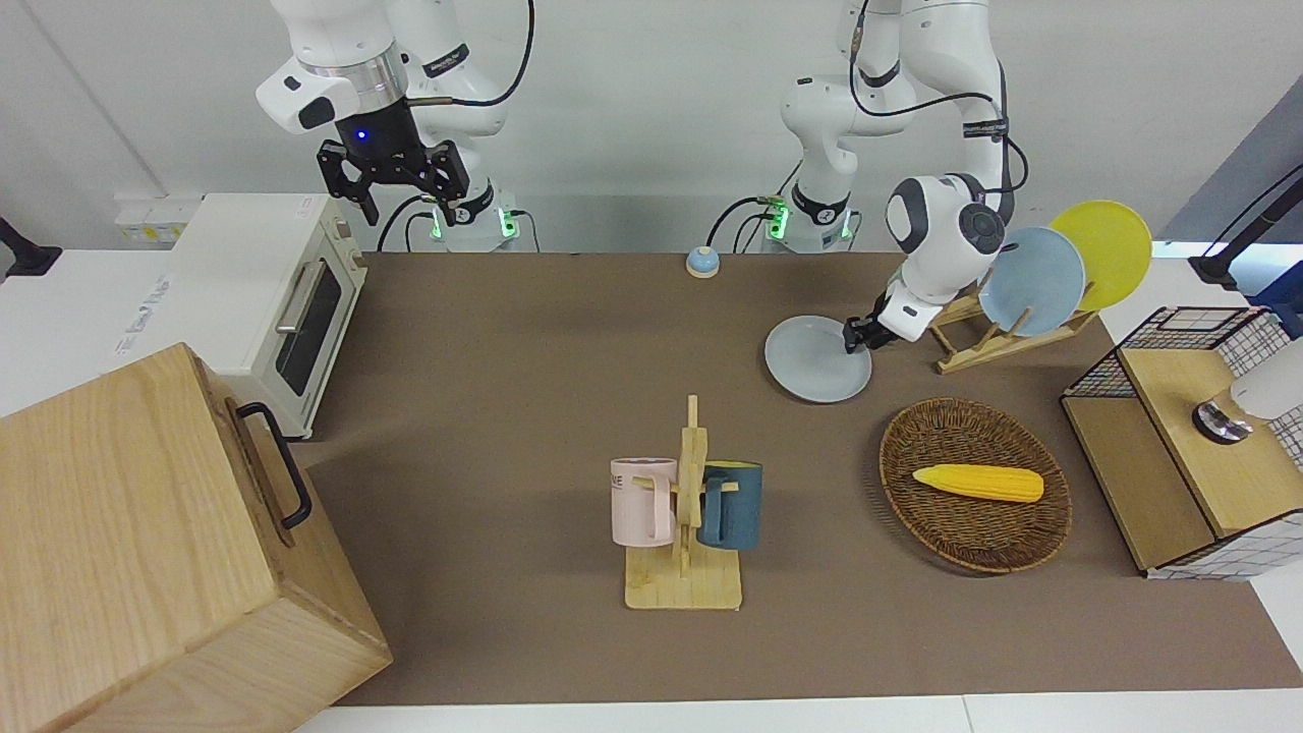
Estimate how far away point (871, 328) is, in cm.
103.0
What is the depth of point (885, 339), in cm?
108.4
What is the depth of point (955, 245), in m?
0.821
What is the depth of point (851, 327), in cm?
103.1
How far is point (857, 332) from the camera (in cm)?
102.8
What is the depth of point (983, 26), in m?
0.815
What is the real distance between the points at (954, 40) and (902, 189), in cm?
19.3
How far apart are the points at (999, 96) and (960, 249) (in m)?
0.240
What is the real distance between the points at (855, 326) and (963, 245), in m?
0.245
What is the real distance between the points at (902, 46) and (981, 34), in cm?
9.7
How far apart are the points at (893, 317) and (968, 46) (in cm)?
36.6
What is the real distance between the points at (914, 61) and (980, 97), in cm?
10.8
